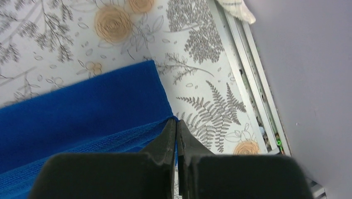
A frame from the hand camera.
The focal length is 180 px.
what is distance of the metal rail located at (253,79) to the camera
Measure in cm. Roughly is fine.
~26 centimeters
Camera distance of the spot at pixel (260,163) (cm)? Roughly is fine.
~3 centimeters
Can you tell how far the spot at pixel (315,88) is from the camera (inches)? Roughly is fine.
~9 inches
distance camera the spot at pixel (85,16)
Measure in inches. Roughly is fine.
~7 inches
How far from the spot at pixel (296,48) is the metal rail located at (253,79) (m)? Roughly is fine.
~0.06 meters
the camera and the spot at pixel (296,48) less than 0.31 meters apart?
yes
